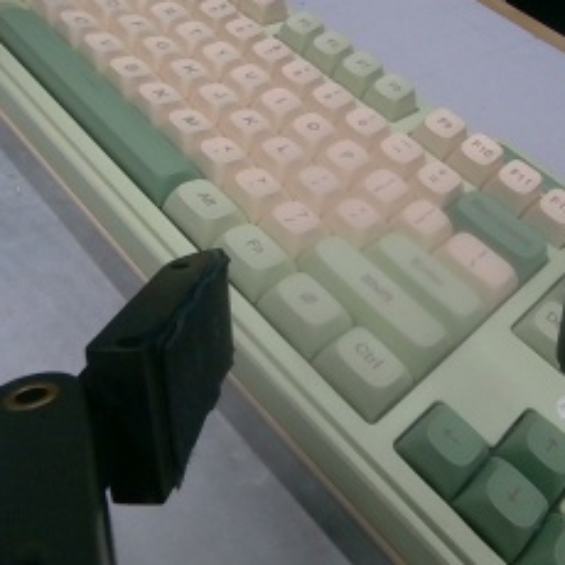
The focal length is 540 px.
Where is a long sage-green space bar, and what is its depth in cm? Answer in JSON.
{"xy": [155, 165], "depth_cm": 16.9}
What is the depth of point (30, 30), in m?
0.203
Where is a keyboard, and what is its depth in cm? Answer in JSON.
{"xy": [232, 136], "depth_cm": 19.3}
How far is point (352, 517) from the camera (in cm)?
14.0
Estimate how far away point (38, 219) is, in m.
0.179
